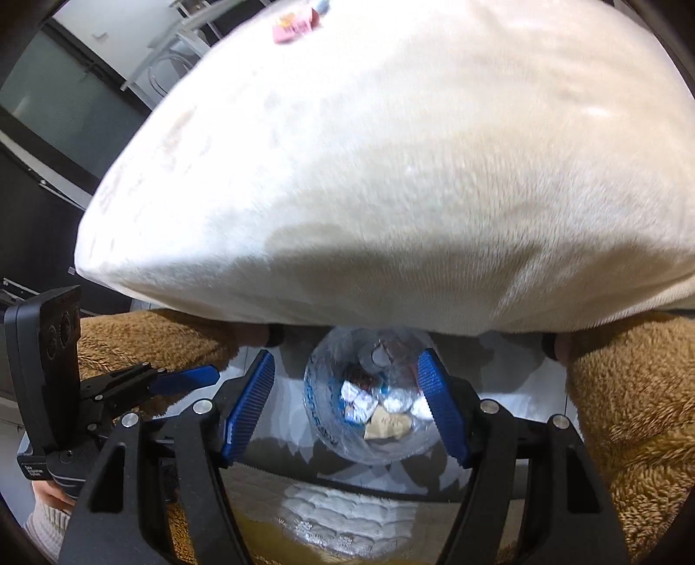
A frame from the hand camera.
(1) Estimate the distance between the camera and the bin @ x=322, y=417.
[1] 17.2 in
[2] 11.7 in
[3] 7.9 in
Solution: 1
(2) The bin @ x=322, y=417 is how far from the brown fabric @ x=143, y=343?
[1] 12.6 in
[2] 23.9 in
[3] 6.7 in
[4] 45.3 in
Solution: 1
(3) Which one is less deep in the scene, the cushion @ x=412, y=151 or the brown fabric @ x=143, y=343?
[1] the brown fabric
[2] the cushion
Solution: 2
(4) Distance of point x=441, y=491 from the lens?
[1] 15.9 in
[2] 5.6 in
[3] 26.7 in
[4] 9.5 in
Solution: 1
(5) Which is the closer of the two, point x=165, y=101 or point x=383, y=195?
[1] point x=165, y=101
[2] point x=383, y=195
Solution: 2
